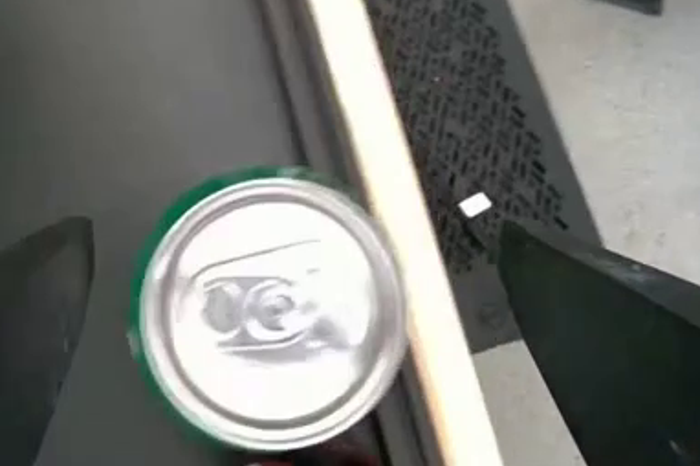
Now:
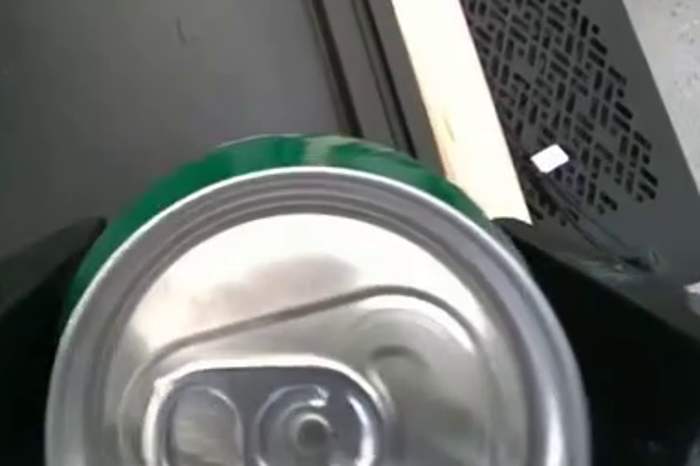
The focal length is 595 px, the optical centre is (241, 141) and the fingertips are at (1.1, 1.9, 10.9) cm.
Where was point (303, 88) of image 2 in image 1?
[264, 144]
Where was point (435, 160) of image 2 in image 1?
[363, 195]
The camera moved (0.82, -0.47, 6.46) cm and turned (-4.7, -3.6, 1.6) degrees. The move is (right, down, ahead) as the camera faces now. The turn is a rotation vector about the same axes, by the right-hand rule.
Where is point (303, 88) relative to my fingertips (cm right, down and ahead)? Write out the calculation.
In image 1: (264, 144)
Lens distortion: small
Without the rotation = (264, 144) rotated by (4.7, 3.6, -1.6) degrees = (301, 94)
Shift in y = 94 - 88 = 6 px, too small to triangulate
Depth by eye ≈ 19.1 cm
Right of the camera = (x - centre x) * depth / focal length = (303 - 241) * 19.1 / 595 = 2.0 cm
Down from the camera = (y - centre y) * depth / focal length = (88 - 141) * 19.1 / 595 = -1.7 cm
Offset = (right, down, depth) - fingertips = (2.0, -1.7, 19.1) - (1.1, 1.9, 10.9) = (0.9, -3.6, 8.2) cm
Would the fingertips close on that exact spot? no
